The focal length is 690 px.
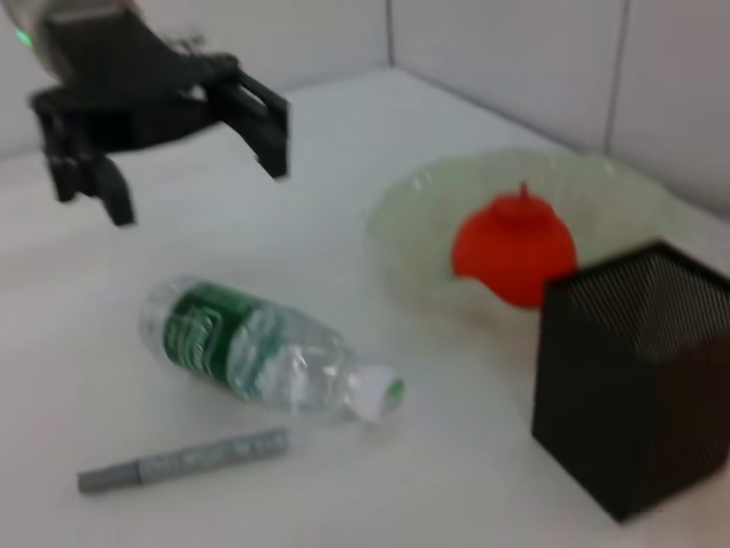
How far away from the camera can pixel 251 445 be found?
0.390 metres

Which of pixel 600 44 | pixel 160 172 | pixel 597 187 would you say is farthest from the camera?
pixel 160 172

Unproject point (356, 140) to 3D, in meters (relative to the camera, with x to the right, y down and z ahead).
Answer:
(-0.009, -0.147, 0.766)

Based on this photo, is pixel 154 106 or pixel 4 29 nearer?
pixel 154 106

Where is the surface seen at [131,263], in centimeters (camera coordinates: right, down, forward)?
(-19.5, -0.9, 58.7)

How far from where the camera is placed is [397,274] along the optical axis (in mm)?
538

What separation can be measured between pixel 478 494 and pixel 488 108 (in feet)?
1.815

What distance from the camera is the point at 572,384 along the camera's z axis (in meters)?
0.331

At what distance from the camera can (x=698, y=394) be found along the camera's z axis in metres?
0.301

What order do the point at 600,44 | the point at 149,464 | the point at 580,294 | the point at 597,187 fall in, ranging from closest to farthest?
the point at 580,294, the point at 149,464, the point at 597,187, the point at 600,44

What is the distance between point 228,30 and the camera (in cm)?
85.7

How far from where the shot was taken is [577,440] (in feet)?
1.127

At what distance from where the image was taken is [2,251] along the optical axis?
625 millimetres

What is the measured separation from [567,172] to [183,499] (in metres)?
0.376

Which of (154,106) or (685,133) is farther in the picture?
(685,133)

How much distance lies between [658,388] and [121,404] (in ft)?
1.042

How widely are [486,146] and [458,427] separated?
1.312 ft

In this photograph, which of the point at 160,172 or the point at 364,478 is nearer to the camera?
the point at 364,478

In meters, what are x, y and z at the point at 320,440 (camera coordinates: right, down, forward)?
(-0.025, 0.096, 0.400)

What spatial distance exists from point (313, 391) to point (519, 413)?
12.0cm

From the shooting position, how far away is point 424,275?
0.502m

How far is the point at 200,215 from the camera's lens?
65.1 cm

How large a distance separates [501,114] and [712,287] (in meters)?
0.506
